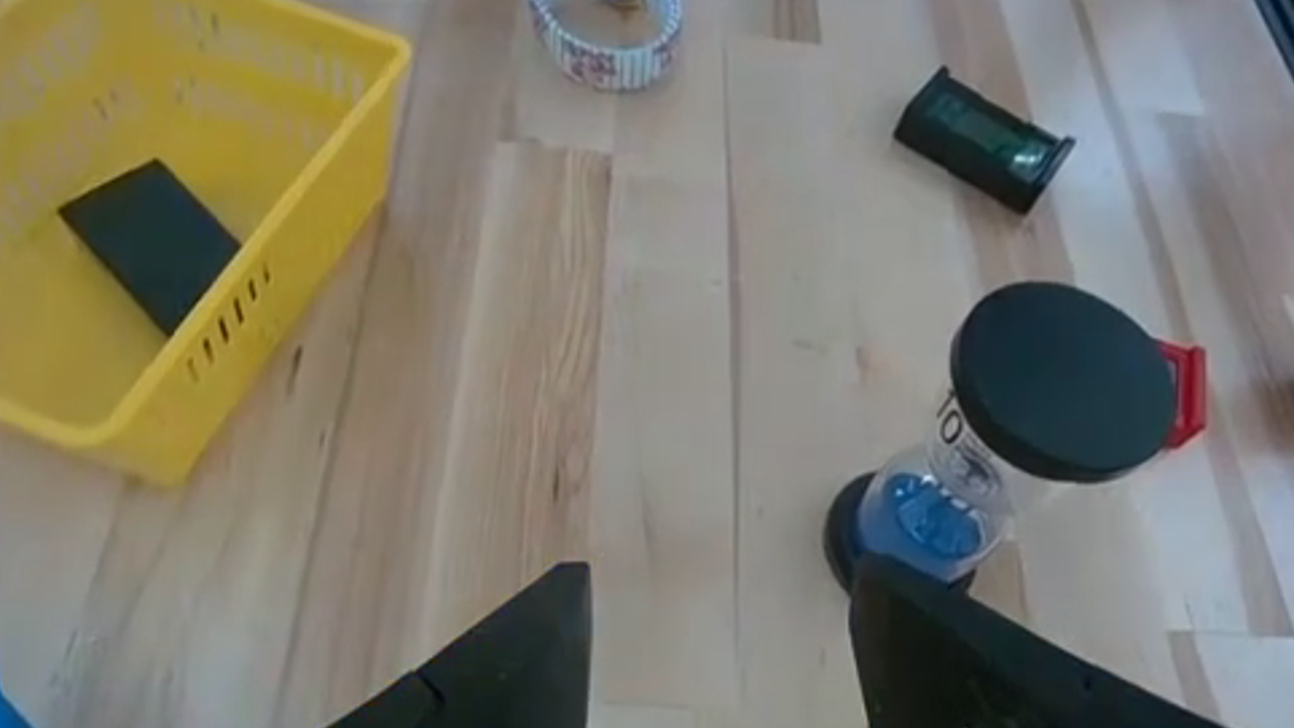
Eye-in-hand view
### Suppose the image is a map with north at the top. Is the wristwatch north of the black top cap at column 1061, row 377?
yes

### To shrink the gap between the wristwatch and the black top cap at column 1061, row 377, which way in the picture should the wristwatch be slid, right or left?
right

### If the black top cap at column 1061, row 377 were moved to the other side of the wristwatch, which way would it travel in the picture, left or right?
left

### A rangefinder aimed at the wristwatch accidentally measured the black top cap at column 1061, row 377 instead. Is the resulting reading for the wristwatch too low or too high?
too low

### After the wrist spins the camera 360 degrees about its viewing axis, where does the yellow tray at column 143, row 60 appear, left or right?
left

